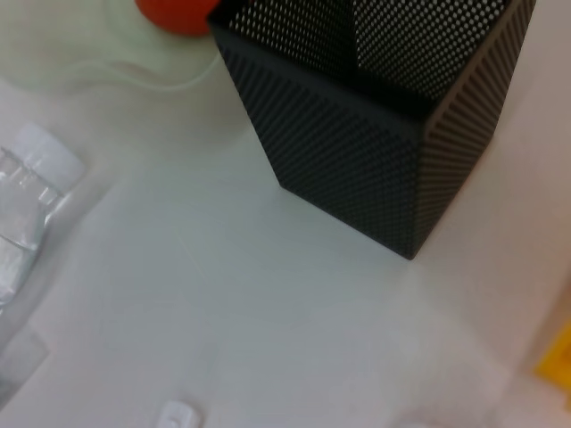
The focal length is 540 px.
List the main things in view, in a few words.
Black mesh holder, clear bottle, round red object on a pale plate, yellow object, white table
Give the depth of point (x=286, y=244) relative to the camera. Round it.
Roughly 25 centimeters
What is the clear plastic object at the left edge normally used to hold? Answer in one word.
Liquid
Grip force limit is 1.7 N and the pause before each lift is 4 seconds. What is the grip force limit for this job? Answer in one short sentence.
The grip force limit is 1.7 N.
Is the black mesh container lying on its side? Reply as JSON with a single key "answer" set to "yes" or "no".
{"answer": "no"}
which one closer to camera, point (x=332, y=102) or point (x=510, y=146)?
Point (x=332, y=102)
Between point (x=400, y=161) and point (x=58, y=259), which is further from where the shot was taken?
Point (x=58, y=259)
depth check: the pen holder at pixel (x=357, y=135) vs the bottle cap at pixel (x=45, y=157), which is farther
The bottle cap
